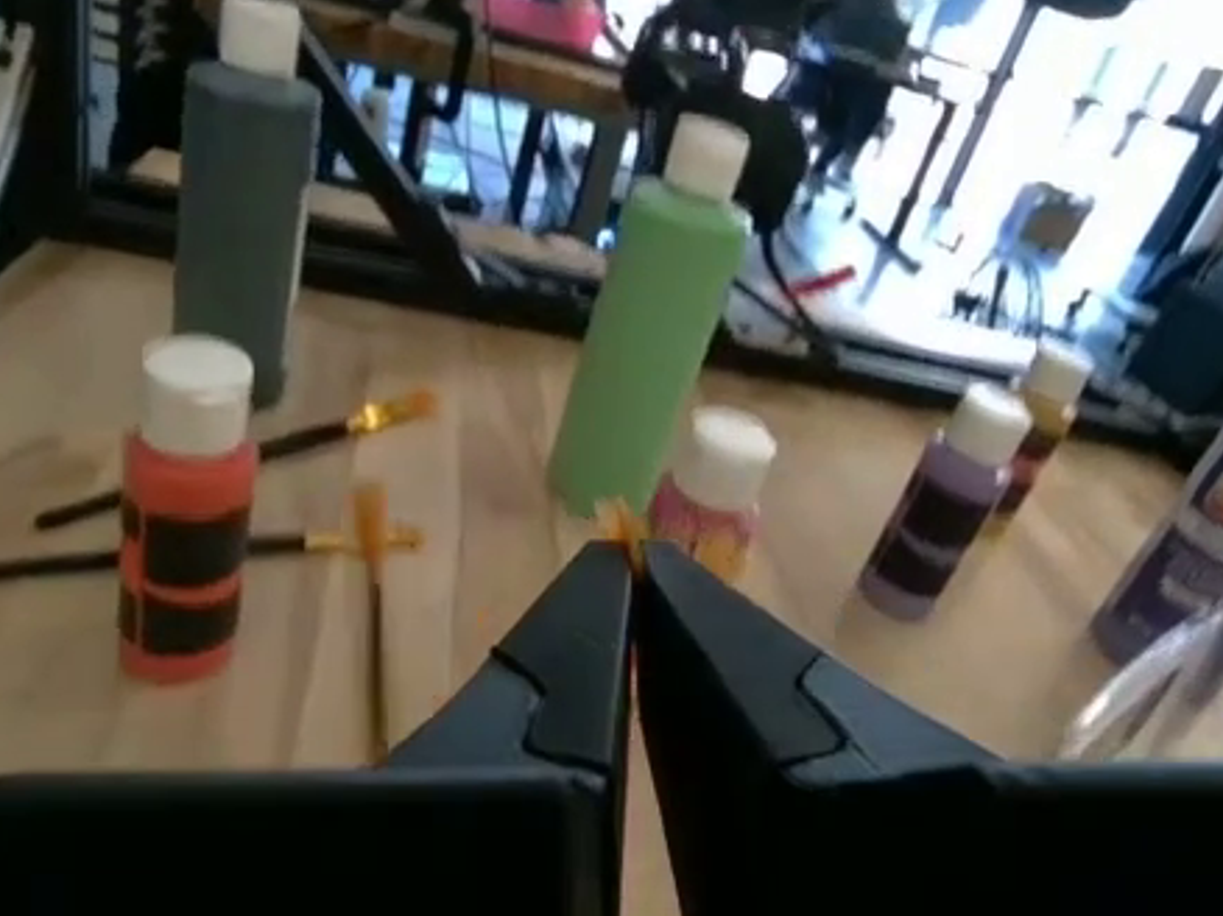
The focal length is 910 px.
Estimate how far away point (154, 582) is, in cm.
24.4
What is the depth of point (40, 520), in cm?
30.2
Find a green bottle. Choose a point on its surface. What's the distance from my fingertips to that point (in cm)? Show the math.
Where the fingertips would meet: at (649, 585), depth ≈ 10.9 cm
Green bottle: at (682, 233), depth ≈ 33.3 cm
Ahead = object depth - fingertip depth = 33.3 - 10.9 = 22.4 cm
Right of the fingertips ≈ 3.4 cm
Down from the fingertips ≈ -9.1 cm
Distance = √(ahead² + right² + down²) = √(22.4² + 3.4² + (-9.1)²) = 24.4 cm
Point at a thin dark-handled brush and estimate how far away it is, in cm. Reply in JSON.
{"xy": [389, 411], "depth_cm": 41.6}
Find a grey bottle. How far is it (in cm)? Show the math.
Pixel: (247, 104)
Edges: (182, 192), (304, 203)
Size in the image = √((304 - 182)² + (203 - 192)²) = 122 px
True size ≈ 4.5 cm
Distance = focal length · true size / size in the image = 910 · 4.5 / 122 = 33.6 cm
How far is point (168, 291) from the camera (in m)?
0.465
